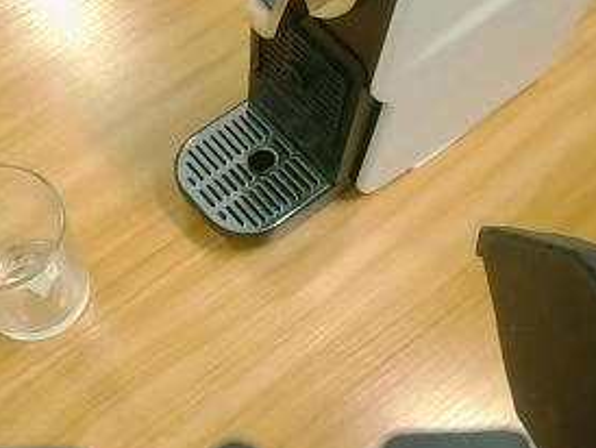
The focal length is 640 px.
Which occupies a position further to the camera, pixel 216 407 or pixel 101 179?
pixel 101 179

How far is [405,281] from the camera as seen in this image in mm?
412

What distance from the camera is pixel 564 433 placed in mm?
96

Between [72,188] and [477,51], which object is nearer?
[477,51]

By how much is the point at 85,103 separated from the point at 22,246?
116mm

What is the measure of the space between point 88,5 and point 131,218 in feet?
0.60

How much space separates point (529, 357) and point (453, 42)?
0.26 m

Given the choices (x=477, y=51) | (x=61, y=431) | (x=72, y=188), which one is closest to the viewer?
(x=61, y=431)

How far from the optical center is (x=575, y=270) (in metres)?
0.10

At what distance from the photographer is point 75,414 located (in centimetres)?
34.5

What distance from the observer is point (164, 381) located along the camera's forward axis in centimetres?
36.1

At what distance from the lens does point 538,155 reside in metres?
0.47

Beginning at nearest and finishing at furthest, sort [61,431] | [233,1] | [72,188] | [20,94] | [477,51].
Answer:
[61,431] < [477,51] < [72,188] < [20,94] < [233,1]

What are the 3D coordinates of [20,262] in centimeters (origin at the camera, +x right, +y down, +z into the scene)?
(-17.3, 2.2, 38.7)

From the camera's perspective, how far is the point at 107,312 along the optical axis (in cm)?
37.8

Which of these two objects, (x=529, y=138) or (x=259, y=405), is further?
(x=529, y=138)

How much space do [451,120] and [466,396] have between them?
0.17 meters

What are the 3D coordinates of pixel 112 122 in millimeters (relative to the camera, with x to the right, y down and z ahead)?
(-127, -69, 444)

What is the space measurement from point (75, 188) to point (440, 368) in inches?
10.10

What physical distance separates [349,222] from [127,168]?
15.1cm

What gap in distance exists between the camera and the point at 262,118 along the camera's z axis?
42.7 centimetres

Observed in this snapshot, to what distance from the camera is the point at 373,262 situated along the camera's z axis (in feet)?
1.36

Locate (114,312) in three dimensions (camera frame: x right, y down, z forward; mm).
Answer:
(-111, 52, 378)
